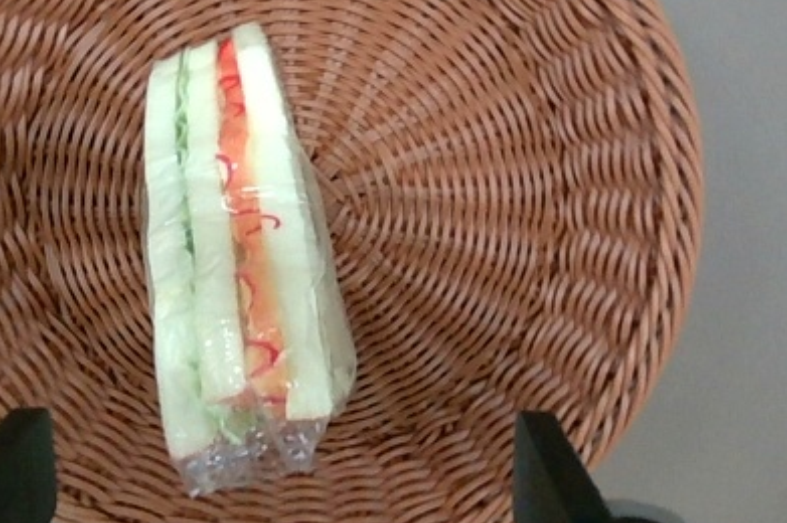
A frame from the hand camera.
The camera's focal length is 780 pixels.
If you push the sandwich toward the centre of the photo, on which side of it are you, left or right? left
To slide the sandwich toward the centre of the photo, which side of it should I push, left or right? left
